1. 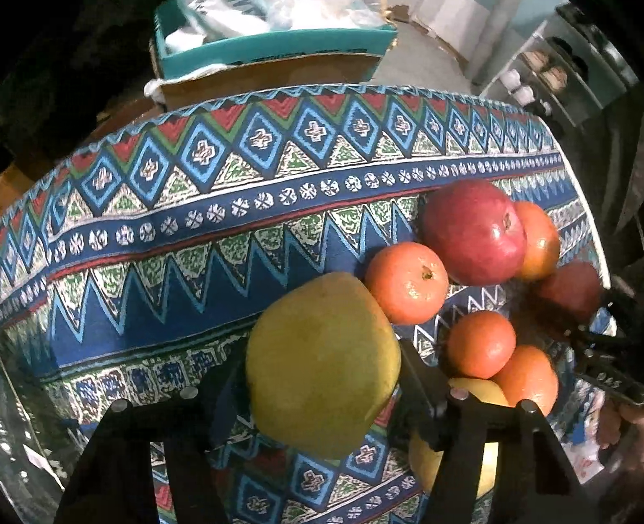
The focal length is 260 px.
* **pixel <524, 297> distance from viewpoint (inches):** 7.3
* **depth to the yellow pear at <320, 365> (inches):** 3.2
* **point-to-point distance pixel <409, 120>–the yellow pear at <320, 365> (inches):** 7.4
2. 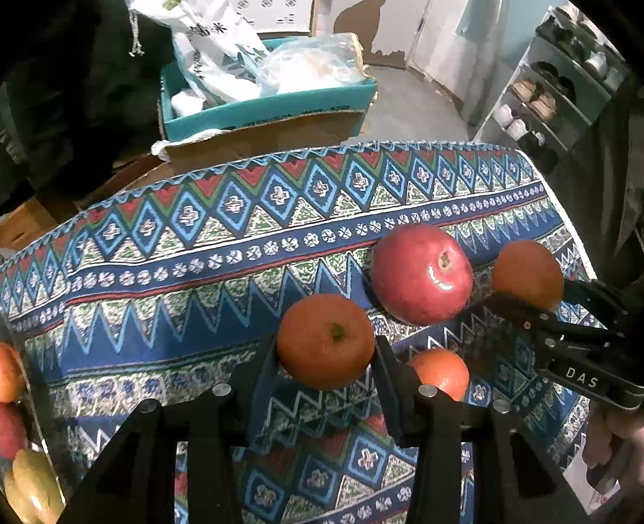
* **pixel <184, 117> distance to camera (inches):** 10.5
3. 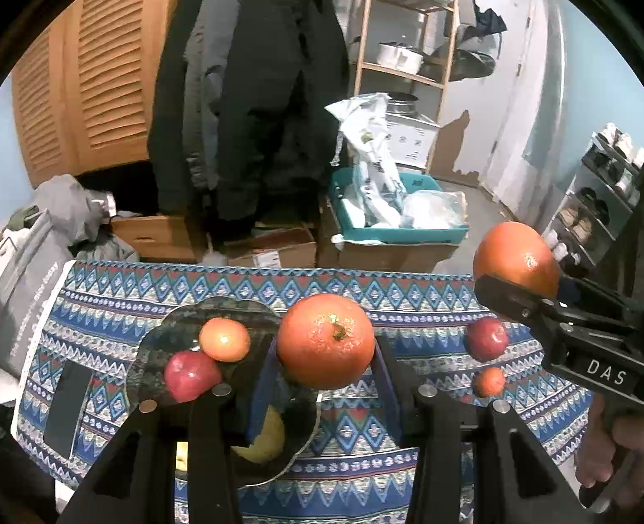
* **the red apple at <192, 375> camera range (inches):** 9.3
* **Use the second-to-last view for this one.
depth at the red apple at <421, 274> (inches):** 5.7
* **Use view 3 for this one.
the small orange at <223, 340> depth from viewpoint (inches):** 11.0
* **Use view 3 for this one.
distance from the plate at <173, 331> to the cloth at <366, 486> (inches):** 12.6
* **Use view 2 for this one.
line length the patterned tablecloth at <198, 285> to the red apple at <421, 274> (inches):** 5.8
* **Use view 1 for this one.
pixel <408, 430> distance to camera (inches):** 5.2
